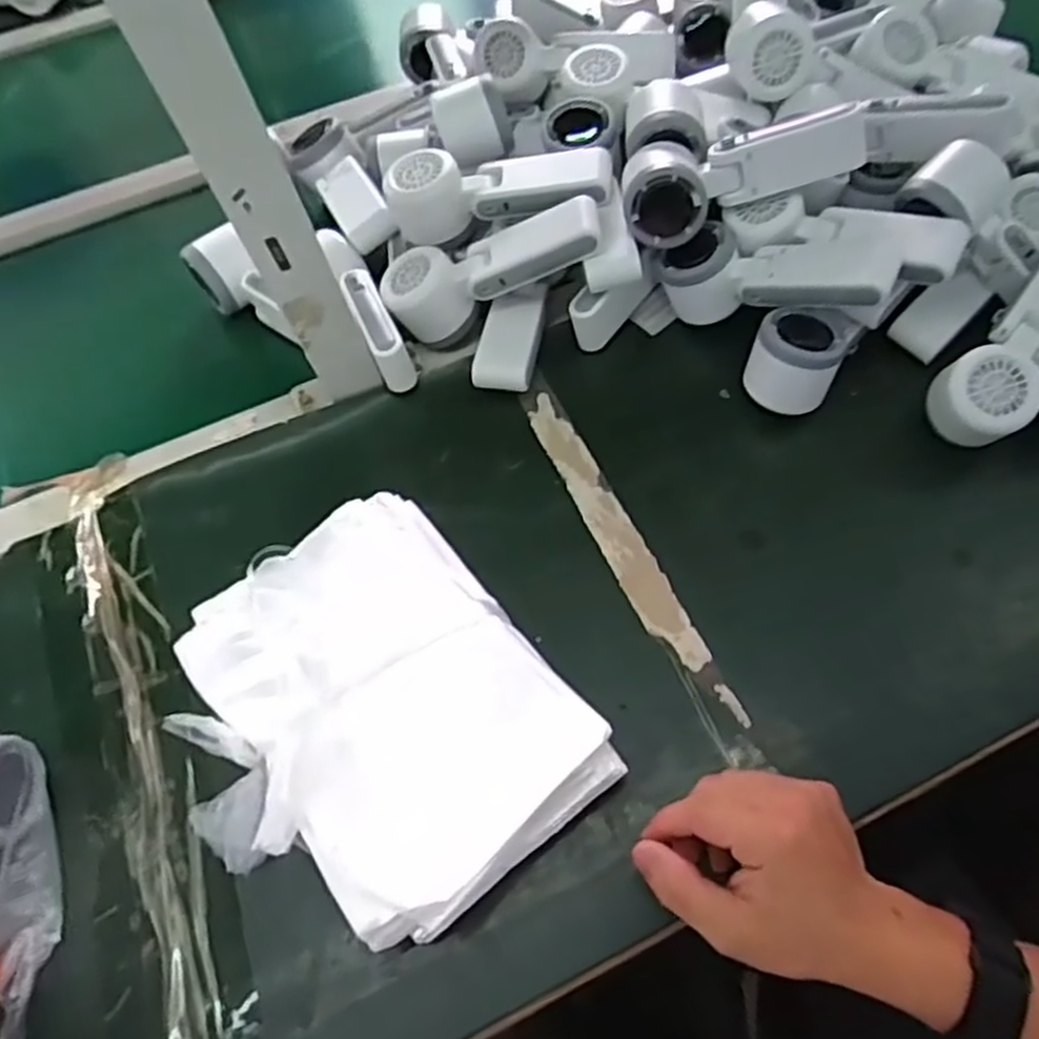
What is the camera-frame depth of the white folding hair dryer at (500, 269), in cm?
57.2
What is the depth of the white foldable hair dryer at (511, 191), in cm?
59.0
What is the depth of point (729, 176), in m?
0.514
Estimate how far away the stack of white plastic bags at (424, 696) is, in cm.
43.5
